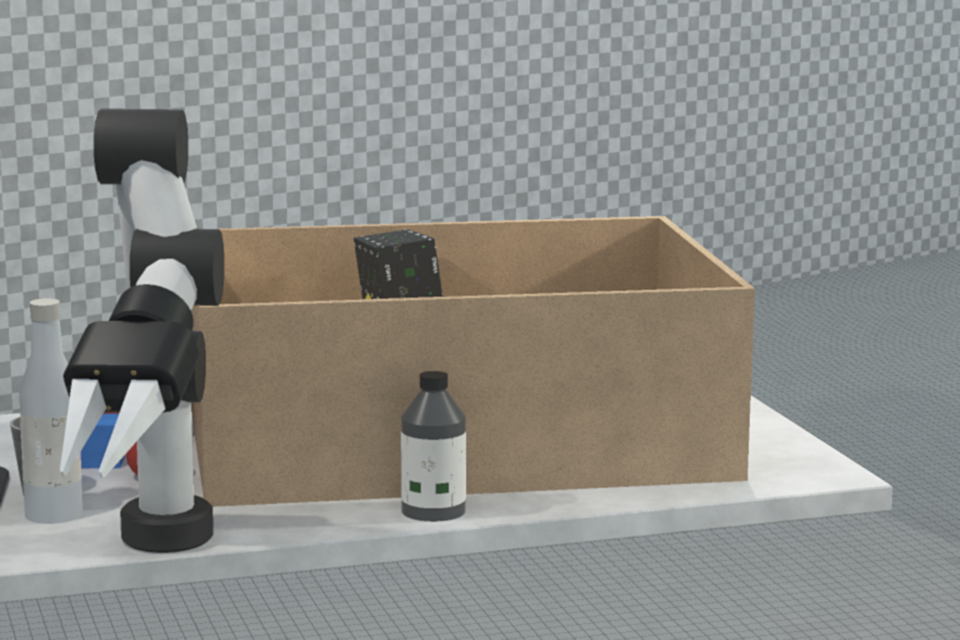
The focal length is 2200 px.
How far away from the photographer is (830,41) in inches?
265.45

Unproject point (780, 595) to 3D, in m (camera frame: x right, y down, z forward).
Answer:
(0.577, 0.529, 4.230)

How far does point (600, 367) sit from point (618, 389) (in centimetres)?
3.3

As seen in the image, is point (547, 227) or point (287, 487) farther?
point (547, 227)

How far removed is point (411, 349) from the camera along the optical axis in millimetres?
2350

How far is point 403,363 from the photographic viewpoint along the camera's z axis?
235.2 cm

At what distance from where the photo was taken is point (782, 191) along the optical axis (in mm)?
6751

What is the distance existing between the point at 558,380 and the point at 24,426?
0.57 metres

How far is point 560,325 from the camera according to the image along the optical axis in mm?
2371

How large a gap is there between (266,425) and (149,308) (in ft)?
1.35

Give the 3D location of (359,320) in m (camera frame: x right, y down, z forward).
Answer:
(-0.128, 0.001, 2.332)

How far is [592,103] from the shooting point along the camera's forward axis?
624.1cm

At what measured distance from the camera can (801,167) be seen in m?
6.78

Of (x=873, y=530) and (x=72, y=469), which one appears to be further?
(x=873, y=530)

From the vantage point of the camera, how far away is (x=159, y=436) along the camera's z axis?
7.228 ft

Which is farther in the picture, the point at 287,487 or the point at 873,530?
the point at 873,530

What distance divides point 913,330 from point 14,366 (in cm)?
251.6
